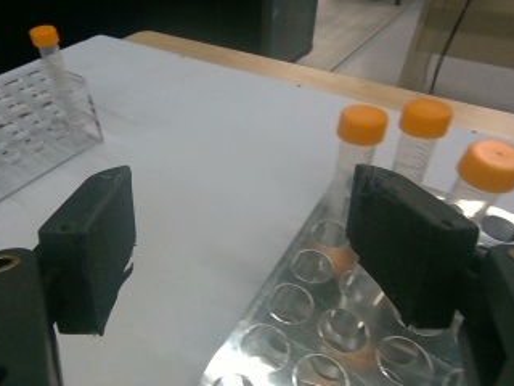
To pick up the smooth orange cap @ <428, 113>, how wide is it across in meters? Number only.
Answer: 0.019
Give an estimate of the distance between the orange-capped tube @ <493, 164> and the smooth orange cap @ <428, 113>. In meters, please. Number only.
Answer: 0.039
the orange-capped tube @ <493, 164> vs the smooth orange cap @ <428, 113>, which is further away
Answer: smooth orange cap
